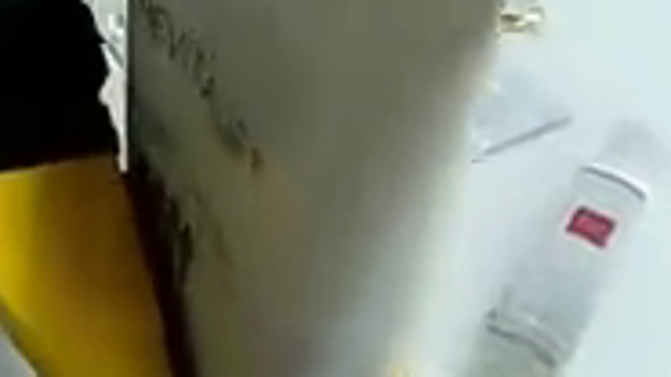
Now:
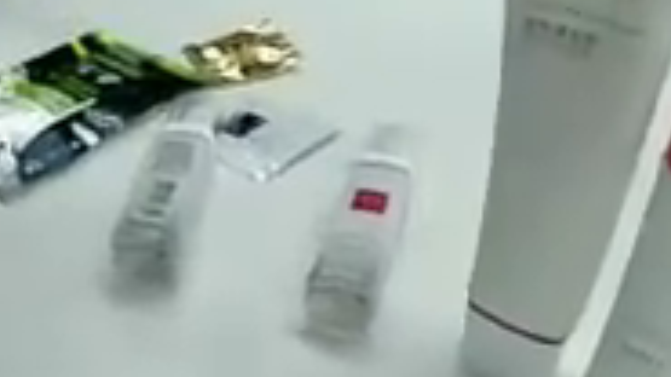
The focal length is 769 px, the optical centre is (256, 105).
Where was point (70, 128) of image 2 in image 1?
hidden
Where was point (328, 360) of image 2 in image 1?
out of view
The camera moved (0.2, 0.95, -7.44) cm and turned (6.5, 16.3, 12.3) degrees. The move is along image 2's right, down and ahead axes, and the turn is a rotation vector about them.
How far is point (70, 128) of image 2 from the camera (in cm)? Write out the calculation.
Same point in image 1: hidden, so can't triangulate
Depth ≈ 43.4 cm
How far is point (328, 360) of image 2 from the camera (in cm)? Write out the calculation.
Same point in image 1: out of view, so can't triangulate
Depth ≈ 29.0 cm
